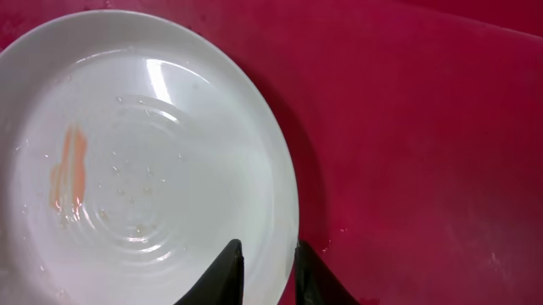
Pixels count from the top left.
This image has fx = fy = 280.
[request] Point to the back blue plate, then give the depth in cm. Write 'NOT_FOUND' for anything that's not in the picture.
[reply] NOT_FOUND
[request] Find the white plate. Give the pixel, then the depth in cm. Write 'NOT_FOUND' for anything that's not in the picture.
[reply] (144, 127), 14.4 centimetres
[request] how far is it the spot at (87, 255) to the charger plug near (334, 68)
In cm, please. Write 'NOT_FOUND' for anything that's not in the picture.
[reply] NOT_FOUND
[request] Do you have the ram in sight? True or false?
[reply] false
